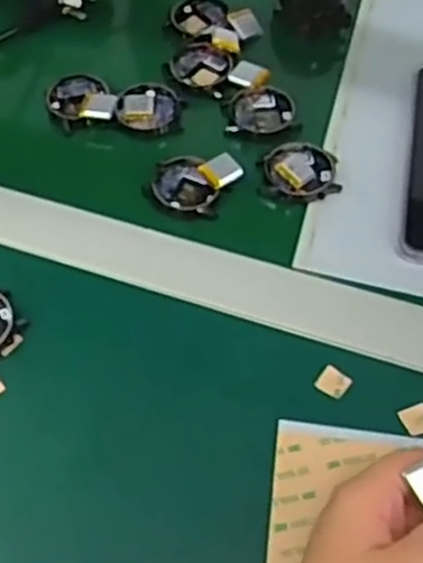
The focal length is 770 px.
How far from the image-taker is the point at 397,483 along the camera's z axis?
0.33 m

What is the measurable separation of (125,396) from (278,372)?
0.10m

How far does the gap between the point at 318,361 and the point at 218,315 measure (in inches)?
2.59

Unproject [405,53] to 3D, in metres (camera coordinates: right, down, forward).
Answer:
(0.138, -0.163, 0.580)

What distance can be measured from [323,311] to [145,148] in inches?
7.02

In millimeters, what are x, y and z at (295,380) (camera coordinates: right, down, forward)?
(47, 57, 441)

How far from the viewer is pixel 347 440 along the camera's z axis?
0.41 metres

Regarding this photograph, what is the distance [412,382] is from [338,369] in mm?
41

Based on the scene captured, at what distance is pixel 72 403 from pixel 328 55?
333mm

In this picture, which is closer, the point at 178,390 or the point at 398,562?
the point at 398,562

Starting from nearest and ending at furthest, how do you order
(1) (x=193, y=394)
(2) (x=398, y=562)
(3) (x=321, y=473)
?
(2) (x=398, y=562)
(3) (x=321, y=473)
(1) (x=193, y=394)

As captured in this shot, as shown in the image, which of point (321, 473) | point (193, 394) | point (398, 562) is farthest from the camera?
point (193, 394)

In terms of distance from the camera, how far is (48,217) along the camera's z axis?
0.50 meters

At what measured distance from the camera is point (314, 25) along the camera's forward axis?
596mm

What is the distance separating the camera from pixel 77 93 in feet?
1.81

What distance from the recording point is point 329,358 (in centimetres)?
44.2

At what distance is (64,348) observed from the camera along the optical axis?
0.50 metres

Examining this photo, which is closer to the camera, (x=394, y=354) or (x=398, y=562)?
(x=398, y=562)

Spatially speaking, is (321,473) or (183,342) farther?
(183,342)

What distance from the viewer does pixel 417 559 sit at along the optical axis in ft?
0.98

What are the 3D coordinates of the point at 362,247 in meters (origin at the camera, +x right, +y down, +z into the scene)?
(0.093, -0.020, 0.493)

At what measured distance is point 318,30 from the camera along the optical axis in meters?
0.60

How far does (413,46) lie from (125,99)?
0.21 meters
